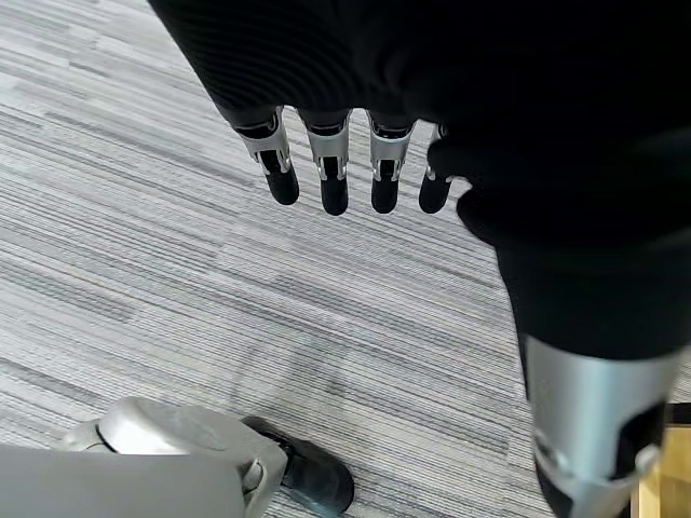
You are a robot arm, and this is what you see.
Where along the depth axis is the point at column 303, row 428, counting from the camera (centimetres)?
Roughly 47.8 centimetres.
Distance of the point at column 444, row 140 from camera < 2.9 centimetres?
no
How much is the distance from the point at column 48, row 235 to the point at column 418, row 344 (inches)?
My estimate is 23.7 inches.
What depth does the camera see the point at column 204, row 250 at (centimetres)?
Close to 54.0 centimetres.
